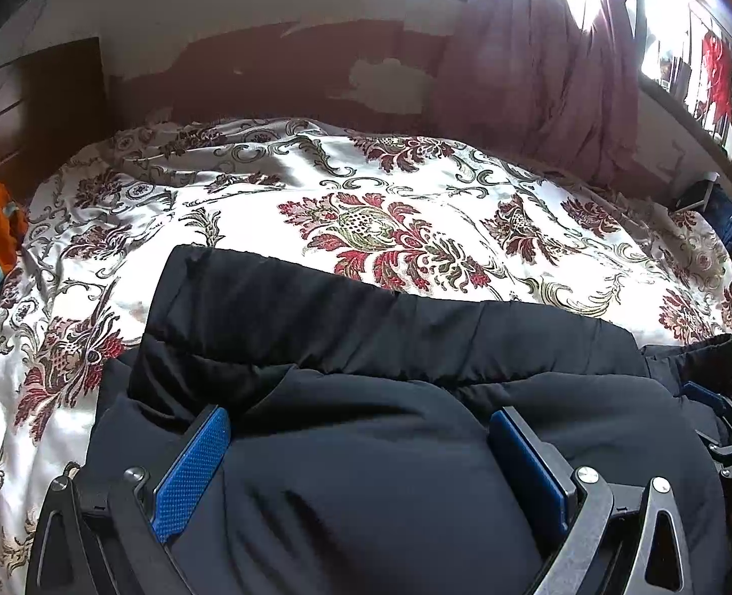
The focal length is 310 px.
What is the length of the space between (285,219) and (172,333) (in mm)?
164

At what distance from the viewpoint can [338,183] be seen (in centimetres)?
49.0

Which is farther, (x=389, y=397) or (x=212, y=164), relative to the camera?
(x=212, y=164)

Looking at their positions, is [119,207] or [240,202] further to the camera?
[119,207]

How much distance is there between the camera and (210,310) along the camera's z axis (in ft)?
0.40

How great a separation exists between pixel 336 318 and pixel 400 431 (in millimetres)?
55

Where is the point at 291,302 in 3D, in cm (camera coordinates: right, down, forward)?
(-3.1, 0.2, 12.9)

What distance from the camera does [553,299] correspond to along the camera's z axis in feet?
1.01

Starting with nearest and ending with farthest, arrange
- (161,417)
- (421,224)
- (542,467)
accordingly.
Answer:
1. (542,467)
2. (161,417)
3. (421,224)

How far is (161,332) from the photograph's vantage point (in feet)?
0.37

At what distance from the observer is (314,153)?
1.700ft

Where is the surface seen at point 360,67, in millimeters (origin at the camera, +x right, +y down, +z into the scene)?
(-12, -632, 678)

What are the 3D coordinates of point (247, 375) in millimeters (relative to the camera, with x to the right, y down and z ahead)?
(-47, 30, 114)

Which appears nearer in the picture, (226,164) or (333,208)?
(333,208)

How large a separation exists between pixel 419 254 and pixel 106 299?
0.860ft

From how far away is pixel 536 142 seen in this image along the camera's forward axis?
710 millimetres

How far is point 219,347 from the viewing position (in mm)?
118

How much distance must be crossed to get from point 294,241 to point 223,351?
0.14m

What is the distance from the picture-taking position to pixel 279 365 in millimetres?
119

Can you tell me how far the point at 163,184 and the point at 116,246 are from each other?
225mm

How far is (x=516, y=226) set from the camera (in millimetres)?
411

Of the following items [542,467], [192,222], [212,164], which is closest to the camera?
[542,467]

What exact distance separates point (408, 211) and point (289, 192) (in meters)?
0.12
